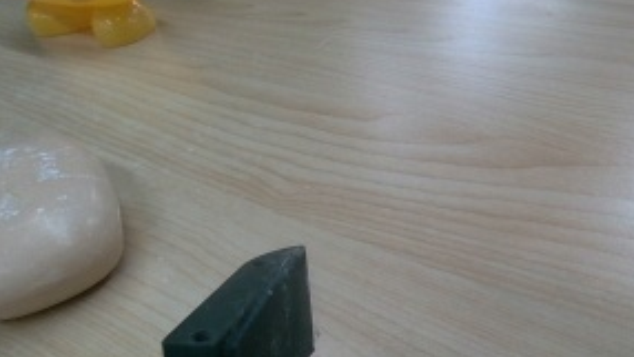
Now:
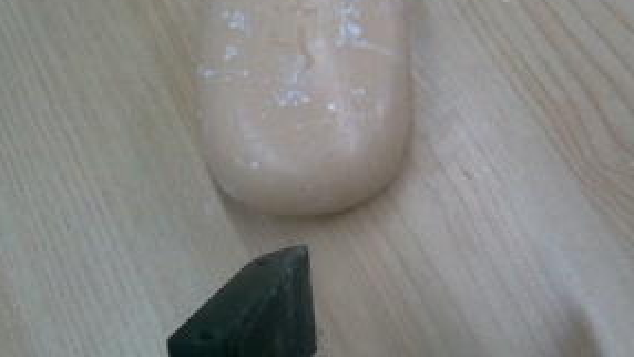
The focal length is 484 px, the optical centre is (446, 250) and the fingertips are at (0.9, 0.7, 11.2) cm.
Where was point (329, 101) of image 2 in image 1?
[37, 207]
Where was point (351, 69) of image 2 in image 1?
[54, 189]
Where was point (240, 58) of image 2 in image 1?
out of view
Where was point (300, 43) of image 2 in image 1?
[6, 189]
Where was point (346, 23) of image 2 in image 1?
[46, 170]
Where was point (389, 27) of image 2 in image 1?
[84, 165]
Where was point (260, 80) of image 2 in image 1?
out of view
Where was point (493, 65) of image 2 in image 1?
[189, 179]
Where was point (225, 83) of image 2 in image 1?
out of view
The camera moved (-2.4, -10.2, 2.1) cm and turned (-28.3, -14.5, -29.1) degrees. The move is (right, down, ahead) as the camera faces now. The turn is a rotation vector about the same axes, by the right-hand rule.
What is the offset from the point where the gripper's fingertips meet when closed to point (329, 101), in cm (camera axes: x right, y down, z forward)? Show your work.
In image 1: (37, 207)
Lens distortion: small
Corrected for the turn = (37, 207) rotated by (28.3, 14.5, 29.1) degrees = (269, -231)
Parallax in y = -231 - 101 = -332 px
Pixels from centre = -231 - 250 = -481 px
Depth = (focal length × move down - pixels from centre × move ahead) / parallax = (484 × (-10.2) - (-481) × 2.1) / (-332) = (-4936.8 - (-1010.1)) / (-332) = -3926.7 / (-332) = 11.8 cm
Right of the camera = (x - centre x) × depth / focal length = (329 - 446) × 11.8 / 484 = -2.9 cm
Down from the camera = (y - centre y) × depth / focal length = (101 - 250) × 11.8 / 484 = -3.6 cm
Offset = (right, down, depth) - fingertips = (-2.9, -3.6, 11.8) - (0.9, 0.7, 11.2) = (-3.8, -4.3, 0.6) cm
Between the fingers? no
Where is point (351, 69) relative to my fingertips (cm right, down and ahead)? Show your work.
In image 1: (54, 189)
Lens distortion: small
Corrected for the turn = (54, 189) rotated by (28.3, 14.5, 29.1) degrees = (289, -249)
Parallax in y = -249 - 69 = -318 px
Pixels from centre = -249 - 250 = -499 px
Depth = (focal length × move down - pixels from centre × move ahead) / parallax = (484 × (-10.2) - (-499) × 2.1) / (-318) = (-4936.8 - (-1047.9)) / (-318) = -3888.9 / (-318) = 12.2 cm
Right of the camera = (x - centre x) × depth / focal length = (351 - 446) × 12.2 / 484 = -2.4 cm
Down from the camera = (y - centre y) × depth / focal length = (69 - 250) × 12.2 / 484 = -4.6 cm
Offset = (right, down, depth) - fingertips = (-2.4, -4.6, 12.2) - (0.9, 0.7, 11.2) = (-3.3, -5.3, 1.0) cm
Between the fingers? no
